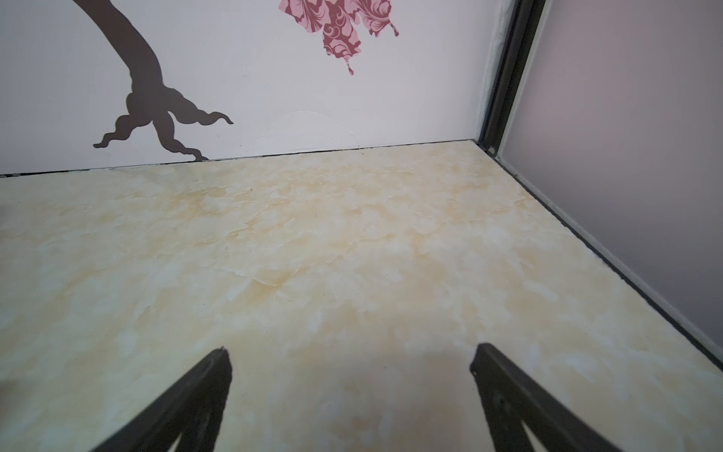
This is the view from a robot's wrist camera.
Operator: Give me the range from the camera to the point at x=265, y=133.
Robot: 482 millimetres
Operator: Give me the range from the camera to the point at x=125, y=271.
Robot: 265 millimetres
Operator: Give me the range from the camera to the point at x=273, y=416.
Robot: 167 millimetres
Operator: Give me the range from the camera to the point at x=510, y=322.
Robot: 208 millimetres
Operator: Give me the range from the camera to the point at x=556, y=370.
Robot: 180 millimetres
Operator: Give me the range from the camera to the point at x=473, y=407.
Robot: 166 millimetres
